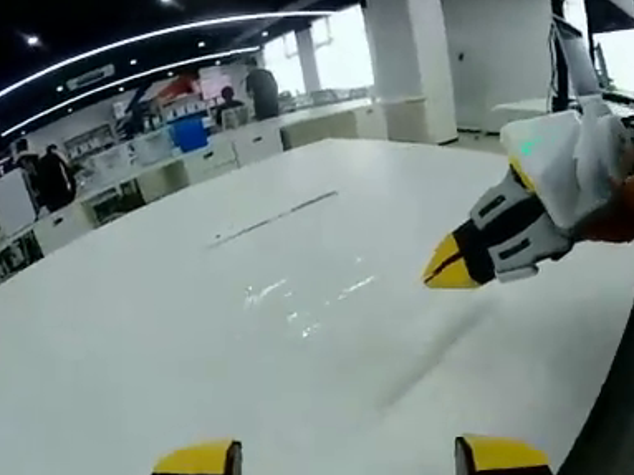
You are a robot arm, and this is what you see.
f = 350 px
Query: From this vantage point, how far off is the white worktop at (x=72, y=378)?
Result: 1 foot
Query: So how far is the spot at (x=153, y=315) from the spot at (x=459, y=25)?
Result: 19 feet
